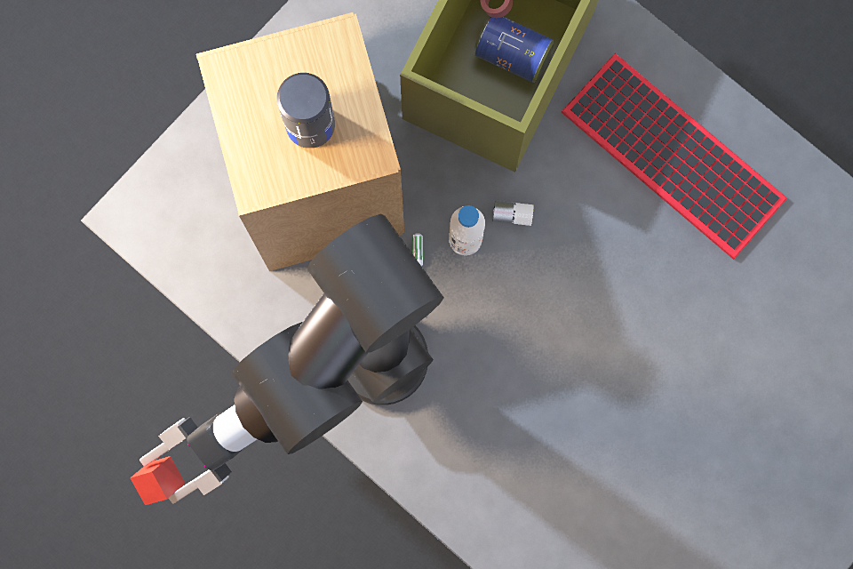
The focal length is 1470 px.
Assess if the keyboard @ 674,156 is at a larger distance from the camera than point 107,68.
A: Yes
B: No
B: No
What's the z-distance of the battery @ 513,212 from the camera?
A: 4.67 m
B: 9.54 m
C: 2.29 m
C: 2.29 m
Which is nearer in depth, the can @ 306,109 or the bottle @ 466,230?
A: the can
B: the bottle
A: the can
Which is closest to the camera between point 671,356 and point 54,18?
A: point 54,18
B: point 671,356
B: point 671,356
